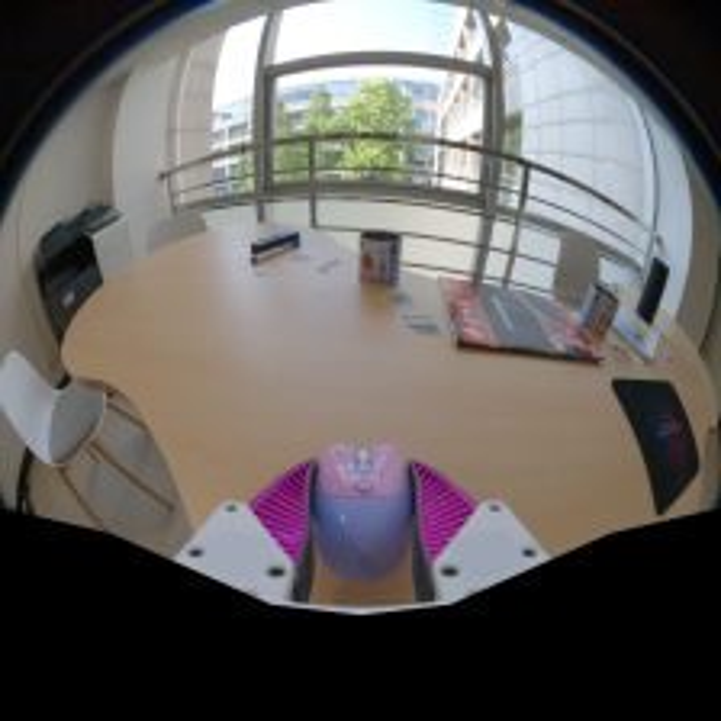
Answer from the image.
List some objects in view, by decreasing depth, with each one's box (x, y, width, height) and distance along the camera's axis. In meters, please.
white chair: [145, 209, 61, 45]; 1.099 m
white chair: [554, 232, 45, 77]; 1.054 m
mug: [360, 232, 42, 54]; 0.433 m
red and black book: [438, 277, 164, 83]; 0.401 m

